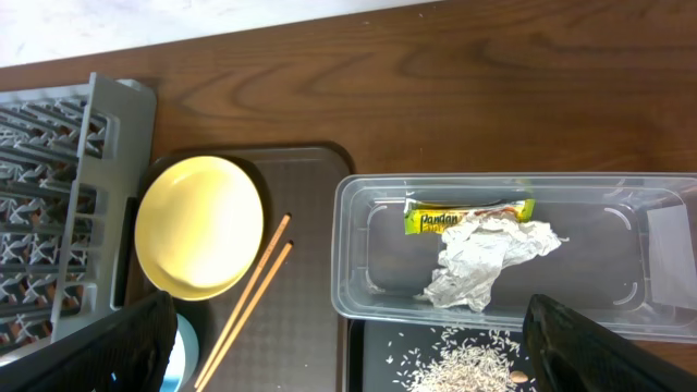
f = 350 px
**Question:** Figure out whether the plate @ 199,222 lies left or right of the hand.
**Answer:** left

**Question:** In the direction the gripper is pointing, how far off is the wooden chopstick @ 286,217? Answer in cm.
**Answer:** approximately 32.7cm

**Question:** how far ahead along the gripper direction is the plate @ 199,222
Answer in cm.
**Answer:** approximately 34.6cm

**Question:** My fingers vs the wooden chopstick @ 286,217: how far apart, left to right? Answer in cm.
**Answer:** left: 7.7cm

